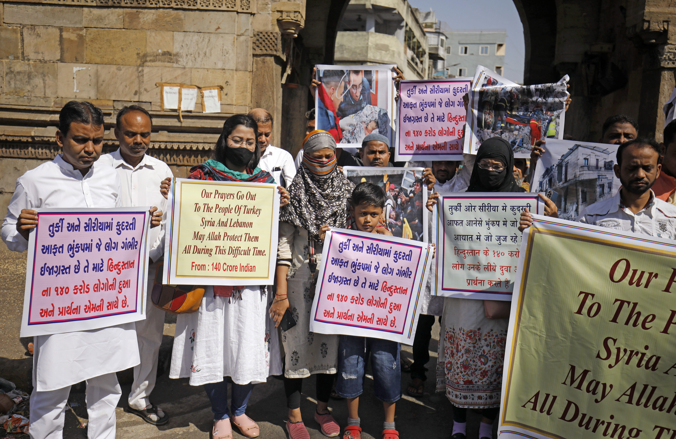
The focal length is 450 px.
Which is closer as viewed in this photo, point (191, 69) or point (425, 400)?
point (425, 400)

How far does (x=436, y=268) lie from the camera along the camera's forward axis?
116 inches

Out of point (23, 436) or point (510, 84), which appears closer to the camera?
point (23, 436)

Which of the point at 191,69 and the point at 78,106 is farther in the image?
the point at 191,69

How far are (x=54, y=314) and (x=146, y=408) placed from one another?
122 cm

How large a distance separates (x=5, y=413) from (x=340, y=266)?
2622 mm

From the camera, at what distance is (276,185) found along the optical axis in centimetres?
296

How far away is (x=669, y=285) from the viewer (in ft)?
7.30

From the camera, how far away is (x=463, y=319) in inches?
113

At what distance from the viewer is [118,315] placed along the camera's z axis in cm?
265

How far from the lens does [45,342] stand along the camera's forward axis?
2463mm

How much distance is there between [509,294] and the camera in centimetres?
280

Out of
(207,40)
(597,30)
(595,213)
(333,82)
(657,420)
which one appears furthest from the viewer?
(597,30)

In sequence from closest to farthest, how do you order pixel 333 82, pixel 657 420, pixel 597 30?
pixel 657 420 < pixel 333 82 < pixel 597 30

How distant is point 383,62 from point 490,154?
35.1 meters

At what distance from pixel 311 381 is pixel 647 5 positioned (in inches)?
274

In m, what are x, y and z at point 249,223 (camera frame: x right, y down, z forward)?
(-0.57, 0.03, 2.91)

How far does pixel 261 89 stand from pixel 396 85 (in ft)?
11.0

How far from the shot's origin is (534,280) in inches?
97.5

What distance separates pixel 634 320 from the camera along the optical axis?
2.28 metres

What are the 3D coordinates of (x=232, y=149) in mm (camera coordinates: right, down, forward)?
(-694, -458, 2928)

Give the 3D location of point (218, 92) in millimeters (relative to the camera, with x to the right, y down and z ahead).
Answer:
(-1811, -1925, 6797)

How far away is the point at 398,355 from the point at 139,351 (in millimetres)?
1751
